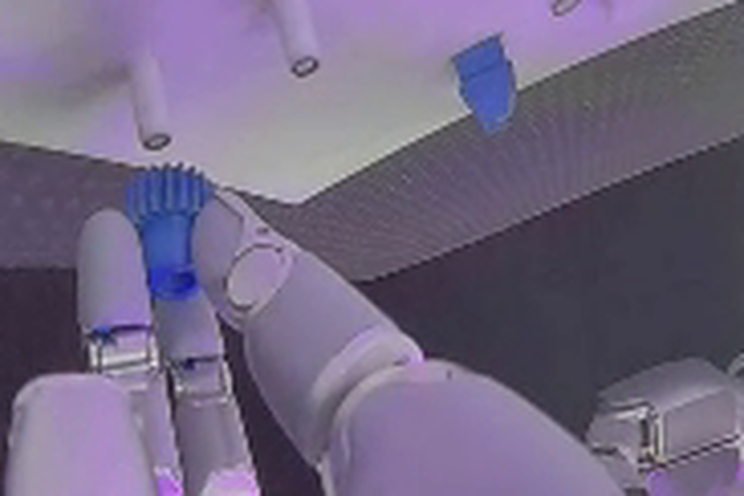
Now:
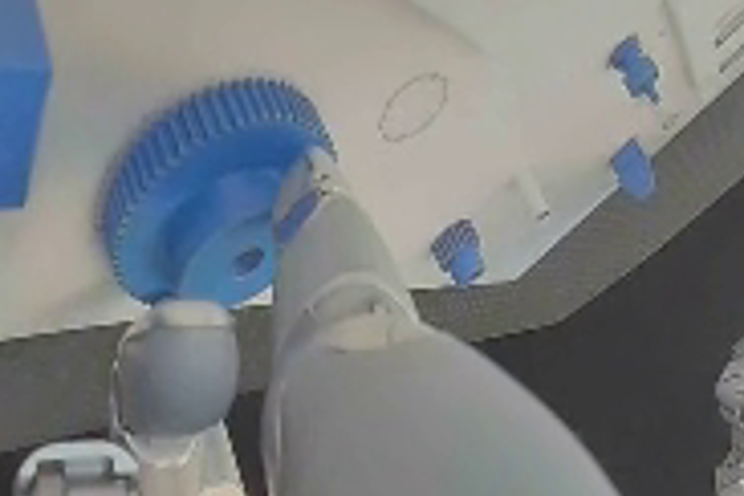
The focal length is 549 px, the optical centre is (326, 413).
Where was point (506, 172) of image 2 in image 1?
out of view
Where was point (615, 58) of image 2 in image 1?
out of view
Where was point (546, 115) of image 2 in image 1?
out of view
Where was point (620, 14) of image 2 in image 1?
out of view
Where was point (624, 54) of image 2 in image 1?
out of view
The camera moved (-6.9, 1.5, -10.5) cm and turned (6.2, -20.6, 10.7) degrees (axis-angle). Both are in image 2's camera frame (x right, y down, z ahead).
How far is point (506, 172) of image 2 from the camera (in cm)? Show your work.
Match in image 1: out of view, so can't triangulate
Depth by eye ≈ 22.5 cm
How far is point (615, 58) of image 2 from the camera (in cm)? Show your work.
Match in image 1: out of view, so can't triangulate
Depth by eye ≈ 17.8 cm
